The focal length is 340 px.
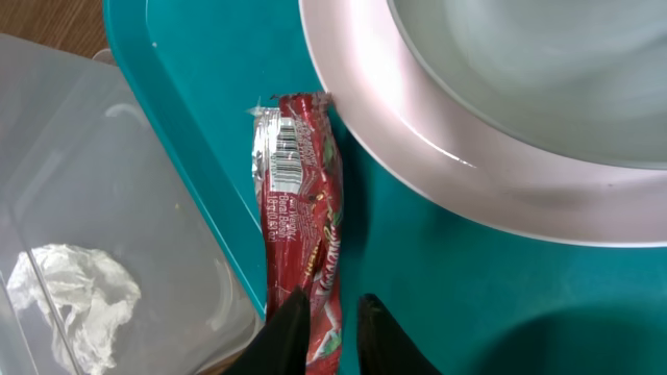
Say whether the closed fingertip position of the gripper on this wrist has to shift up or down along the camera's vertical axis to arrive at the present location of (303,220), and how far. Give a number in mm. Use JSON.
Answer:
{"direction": "up", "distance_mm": 21}

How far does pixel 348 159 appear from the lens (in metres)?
0.149

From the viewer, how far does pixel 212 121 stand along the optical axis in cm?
17.7

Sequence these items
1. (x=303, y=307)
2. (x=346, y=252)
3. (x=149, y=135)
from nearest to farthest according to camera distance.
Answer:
(x=303, y=307), (x=346, y=252), (x=149, y=135)

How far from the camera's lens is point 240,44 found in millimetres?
165

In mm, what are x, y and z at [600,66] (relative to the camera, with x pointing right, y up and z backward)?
(83, 38, -104)

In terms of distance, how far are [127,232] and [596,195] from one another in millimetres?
245

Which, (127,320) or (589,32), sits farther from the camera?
(127,320)

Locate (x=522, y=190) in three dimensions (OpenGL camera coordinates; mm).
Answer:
(64, -1, -114)

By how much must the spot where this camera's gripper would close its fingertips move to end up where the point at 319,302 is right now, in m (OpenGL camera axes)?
(-0.005, -0.012, -0.040)

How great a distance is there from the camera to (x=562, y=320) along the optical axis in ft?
0.401

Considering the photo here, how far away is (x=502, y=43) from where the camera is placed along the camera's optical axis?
11.2 centimetres

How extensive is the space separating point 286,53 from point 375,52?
4.7 centimetres

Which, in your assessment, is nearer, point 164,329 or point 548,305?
point 548,305

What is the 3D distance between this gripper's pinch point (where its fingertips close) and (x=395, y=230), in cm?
5.8

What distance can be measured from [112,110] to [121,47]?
45 millimetres

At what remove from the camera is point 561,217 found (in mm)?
105

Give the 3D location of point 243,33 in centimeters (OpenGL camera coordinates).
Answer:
(-4.4, 7.5, -16.3)

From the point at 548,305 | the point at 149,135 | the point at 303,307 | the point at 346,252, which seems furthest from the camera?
the point at 149,135

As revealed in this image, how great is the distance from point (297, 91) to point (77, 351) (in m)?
0.242

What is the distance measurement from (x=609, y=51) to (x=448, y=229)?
0.077 metres

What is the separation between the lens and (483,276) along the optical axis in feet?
0.433

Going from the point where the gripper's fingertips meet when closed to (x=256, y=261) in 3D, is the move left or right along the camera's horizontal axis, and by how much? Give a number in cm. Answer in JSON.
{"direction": "left", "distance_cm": 3.8}

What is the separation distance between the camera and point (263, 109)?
0.472ft

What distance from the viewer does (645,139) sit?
0.322 ft

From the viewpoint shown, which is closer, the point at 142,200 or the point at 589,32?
the point at 589,32
